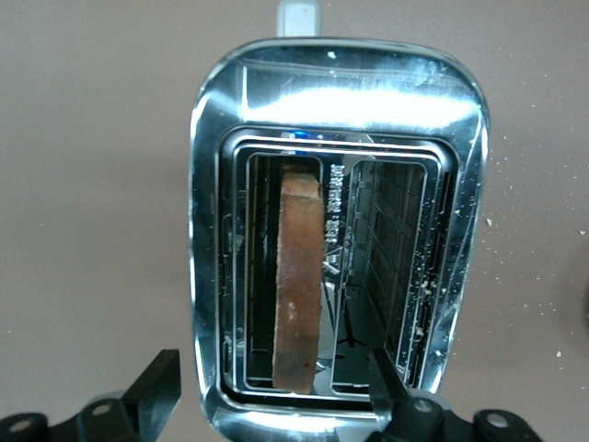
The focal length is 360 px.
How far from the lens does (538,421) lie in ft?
1.421

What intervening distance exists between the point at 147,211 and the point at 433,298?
29.9 centimetres

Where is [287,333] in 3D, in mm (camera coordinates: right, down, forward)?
(-4, 45, 148)

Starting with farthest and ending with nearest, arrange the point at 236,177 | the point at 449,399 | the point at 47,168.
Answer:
the point at 449,399 → the point at 47,168 → the point at 236,177

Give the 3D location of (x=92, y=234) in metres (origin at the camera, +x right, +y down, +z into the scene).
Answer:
(-0.221, 0.010, 0.382)

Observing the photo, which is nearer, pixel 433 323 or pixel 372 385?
pixel 372 385

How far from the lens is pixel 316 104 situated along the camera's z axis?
0.165m

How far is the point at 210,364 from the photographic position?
0.205m

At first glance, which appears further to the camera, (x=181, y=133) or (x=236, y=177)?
(x=181, y=133)

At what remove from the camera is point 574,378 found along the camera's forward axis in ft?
1.360

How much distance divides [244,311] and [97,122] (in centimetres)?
27.3

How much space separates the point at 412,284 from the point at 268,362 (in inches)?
3.74

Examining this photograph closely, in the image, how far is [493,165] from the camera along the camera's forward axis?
350mm

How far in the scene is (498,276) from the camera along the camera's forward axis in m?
0.382

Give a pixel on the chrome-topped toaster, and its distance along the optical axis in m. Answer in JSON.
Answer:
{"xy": [341, 91], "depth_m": 0.163}

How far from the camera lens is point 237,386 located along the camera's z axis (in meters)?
0.211

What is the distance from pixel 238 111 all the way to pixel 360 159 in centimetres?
6.2

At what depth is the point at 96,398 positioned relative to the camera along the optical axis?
1.447 ft
